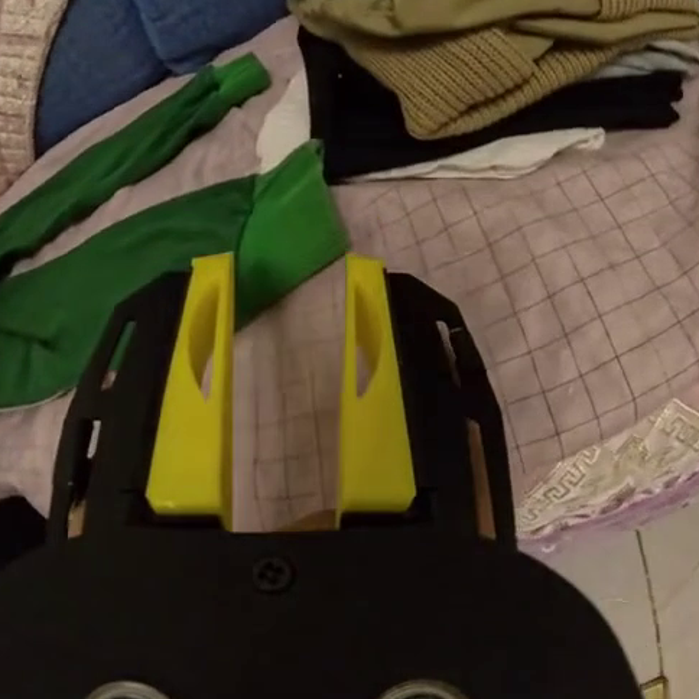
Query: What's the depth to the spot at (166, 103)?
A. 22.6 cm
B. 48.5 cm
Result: B
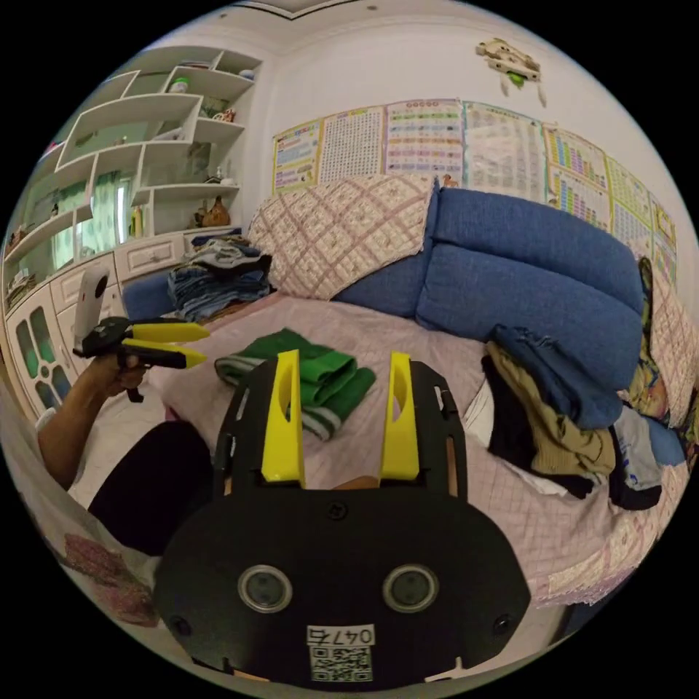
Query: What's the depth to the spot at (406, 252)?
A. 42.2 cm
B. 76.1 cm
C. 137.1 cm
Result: B
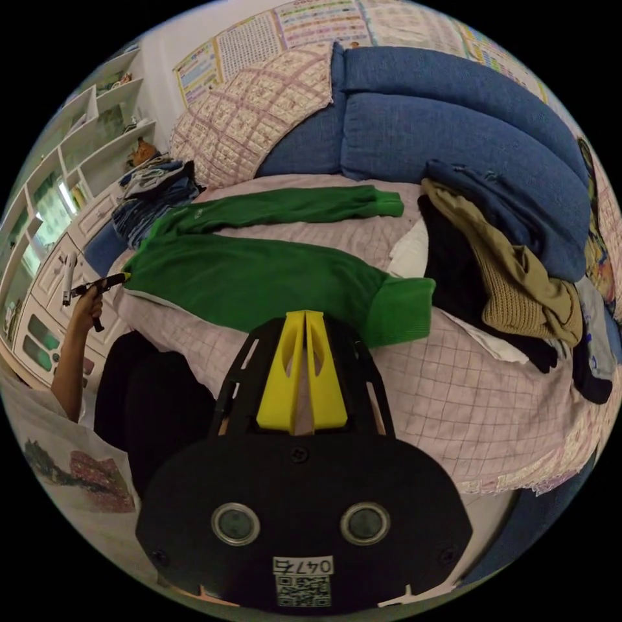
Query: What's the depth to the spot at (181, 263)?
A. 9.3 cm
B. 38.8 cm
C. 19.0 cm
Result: B
